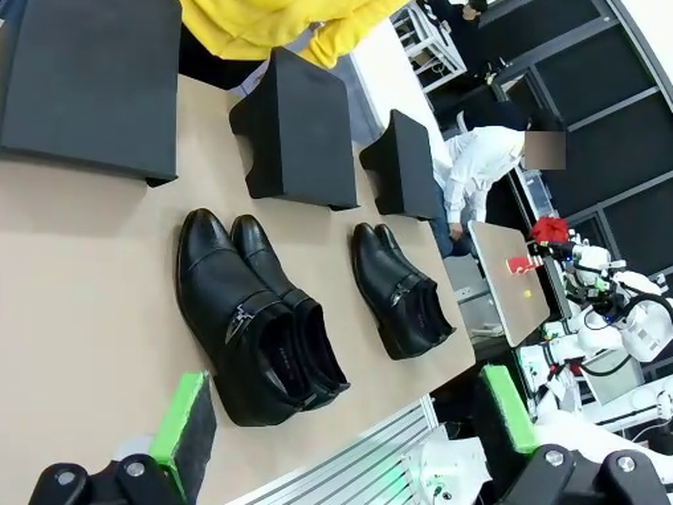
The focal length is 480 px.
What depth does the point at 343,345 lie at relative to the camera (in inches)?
30.49

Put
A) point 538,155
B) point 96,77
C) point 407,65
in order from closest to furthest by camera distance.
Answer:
point 96,77, point 407,65, point 538,155

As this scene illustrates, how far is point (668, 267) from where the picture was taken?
4.070 metres

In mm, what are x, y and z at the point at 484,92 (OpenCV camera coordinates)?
(1727, -1881, 5237)

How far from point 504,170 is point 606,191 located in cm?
240.5

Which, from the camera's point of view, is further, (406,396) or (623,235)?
(623,235)

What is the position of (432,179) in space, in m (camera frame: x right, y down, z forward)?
(0.248, -0.188, 1.215)

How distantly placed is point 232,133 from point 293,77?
5.26 inches

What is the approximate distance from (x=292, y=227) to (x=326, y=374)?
292 millimetres

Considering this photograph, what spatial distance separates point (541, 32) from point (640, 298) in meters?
4.765

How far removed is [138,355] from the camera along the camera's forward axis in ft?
1.523

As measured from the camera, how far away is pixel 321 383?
0.551m

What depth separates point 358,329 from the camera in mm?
827

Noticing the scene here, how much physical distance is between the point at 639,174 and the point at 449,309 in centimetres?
422.2

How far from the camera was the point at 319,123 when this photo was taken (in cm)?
79.1

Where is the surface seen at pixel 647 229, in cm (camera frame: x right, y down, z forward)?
(318.5, -22.6, 421.1)

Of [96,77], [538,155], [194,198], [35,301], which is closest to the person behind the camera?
[35,301]

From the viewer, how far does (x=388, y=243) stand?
96.4cm

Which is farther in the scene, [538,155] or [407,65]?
[538,155]

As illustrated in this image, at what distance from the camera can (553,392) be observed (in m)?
2.277

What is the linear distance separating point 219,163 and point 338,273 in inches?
11.31

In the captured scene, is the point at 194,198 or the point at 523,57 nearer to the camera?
the point at 194,198

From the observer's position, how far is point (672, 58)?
3.606 m
